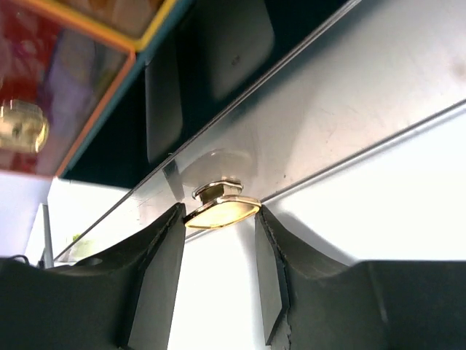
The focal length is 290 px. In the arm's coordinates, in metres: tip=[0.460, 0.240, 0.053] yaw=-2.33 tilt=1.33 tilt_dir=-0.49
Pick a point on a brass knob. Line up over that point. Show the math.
Brass knob: pixel (226, 208)
Going straight down, the gripper lands at: (264, 219)
Gap right in the picture ≈ 0.016 m (measured in the arm's xy plane; from this camera angle, the point appears left of the landing spot)
Gap up in the picture ≈ -0.003 m
Picture right, in the arm's axes = (cos(yaw), sin(yaw)) = (cos(-2.33), sin(-2.33)) = (-0.688, -0.725)
Picture up, in the arm's axes = (-sin(yaw), cos(yaw)) = (0.725, -0.688)
Move = gap right * picture right + gap up * picture up = 0.016 * (-0.688, -0.725) + (-0.003) * (0.725, -0.688) = (-0.013, -0.010) m
New position = tip + move = (0.460, 0.240) + (-0.013, -0.010) = (0.447, 0.230) m
Distance to move = sqrt((-0.013)^2 + (-0.010)^2) = 0.016 m
Lined up already (within 0.02 m)? 0.016 < 0.02, so yes
